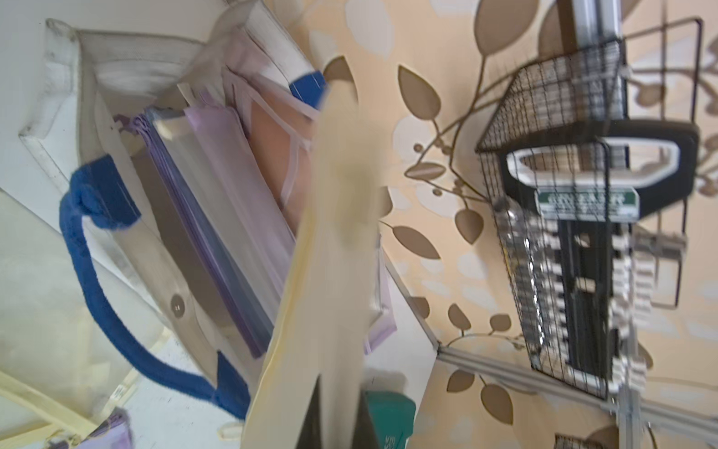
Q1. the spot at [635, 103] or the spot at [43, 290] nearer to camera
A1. The spot at [43, 290], it seems.

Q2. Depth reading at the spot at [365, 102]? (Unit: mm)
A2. Close to 484 mm.

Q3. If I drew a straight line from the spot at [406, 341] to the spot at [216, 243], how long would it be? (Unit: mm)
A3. It's about 647 mm.

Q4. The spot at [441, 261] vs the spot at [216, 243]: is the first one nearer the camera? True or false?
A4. False.

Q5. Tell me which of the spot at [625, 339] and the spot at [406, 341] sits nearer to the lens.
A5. The spot at [625, 339] is closest.

